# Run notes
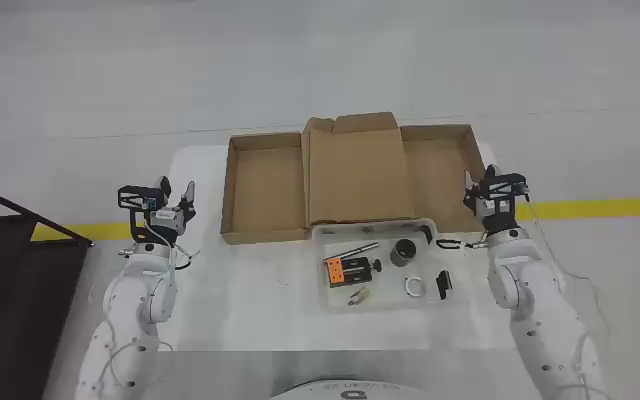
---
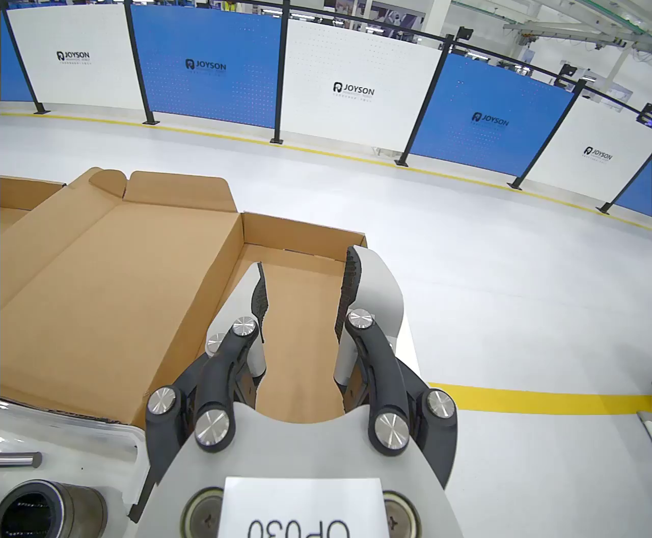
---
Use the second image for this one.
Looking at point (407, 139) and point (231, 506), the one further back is point (407, 139).
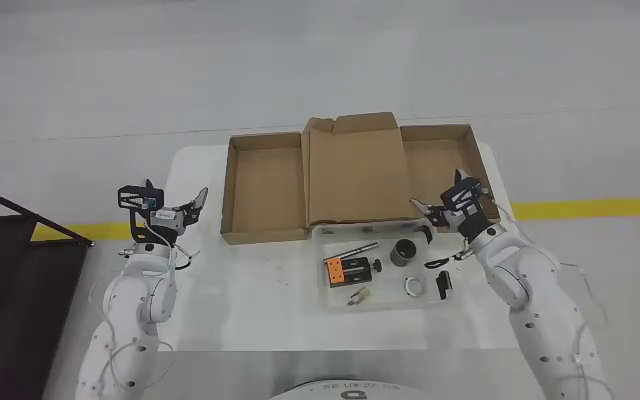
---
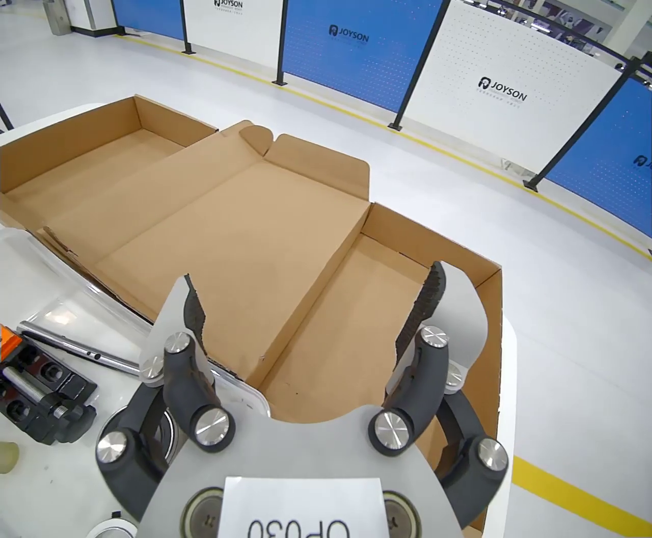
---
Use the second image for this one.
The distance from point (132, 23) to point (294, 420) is 10ft.
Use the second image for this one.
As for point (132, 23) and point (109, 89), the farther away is point (109, 89).
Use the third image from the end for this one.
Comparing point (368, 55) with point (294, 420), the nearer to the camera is point (294, 420).
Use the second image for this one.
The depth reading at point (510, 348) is 4ft.
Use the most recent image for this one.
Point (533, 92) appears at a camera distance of 6ft.
